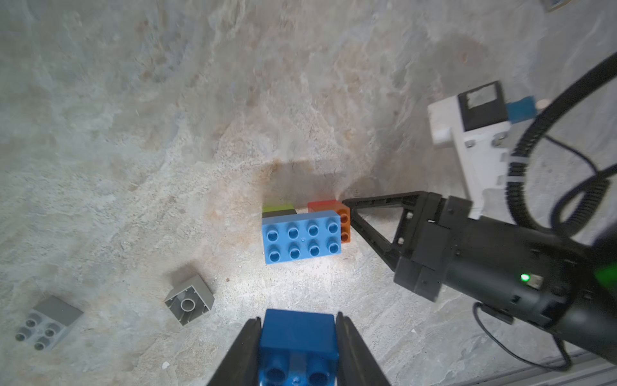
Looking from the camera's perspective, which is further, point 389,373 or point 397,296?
point 389,373

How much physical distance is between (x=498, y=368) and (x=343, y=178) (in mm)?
372

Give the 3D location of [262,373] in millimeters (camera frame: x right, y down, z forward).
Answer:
(-13, 56, 76)

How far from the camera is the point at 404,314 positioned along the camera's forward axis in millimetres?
273

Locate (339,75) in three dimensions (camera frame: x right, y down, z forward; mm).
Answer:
(38, -113, 204)

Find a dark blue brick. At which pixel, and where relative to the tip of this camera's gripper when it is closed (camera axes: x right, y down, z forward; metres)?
(297, 337), offset (-0.001, -0.005, -0.016)

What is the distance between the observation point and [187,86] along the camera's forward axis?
186 millimetres

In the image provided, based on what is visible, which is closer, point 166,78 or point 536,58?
point 166,78

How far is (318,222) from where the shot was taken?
17.1cm

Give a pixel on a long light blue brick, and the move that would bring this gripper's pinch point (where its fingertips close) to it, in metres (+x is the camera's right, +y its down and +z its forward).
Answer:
[302,237], offset (0.002, -0.025, 0.077)

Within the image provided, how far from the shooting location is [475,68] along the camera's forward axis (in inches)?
8.81

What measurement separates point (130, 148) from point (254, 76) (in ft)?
0.404

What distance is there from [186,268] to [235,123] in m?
0.143

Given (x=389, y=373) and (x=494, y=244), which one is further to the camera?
(x=389, y=373)

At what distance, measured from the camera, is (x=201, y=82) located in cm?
18.7

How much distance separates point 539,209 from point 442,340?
200 mm

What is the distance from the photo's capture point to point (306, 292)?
9.63 inches

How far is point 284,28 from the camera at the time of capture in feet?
0.620

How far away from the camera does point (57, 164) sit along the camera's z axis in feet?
0.596
